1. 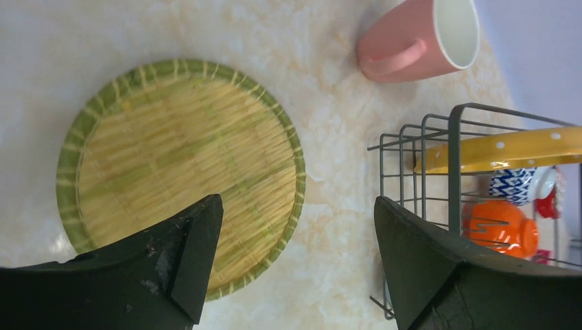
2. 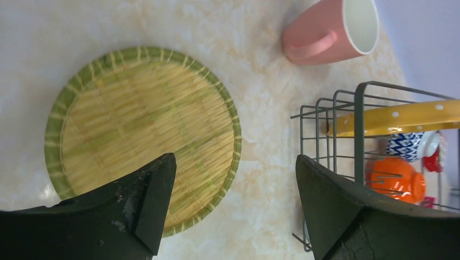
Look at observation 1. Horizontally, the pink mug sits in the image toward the right.
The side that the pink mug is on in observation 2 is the right.
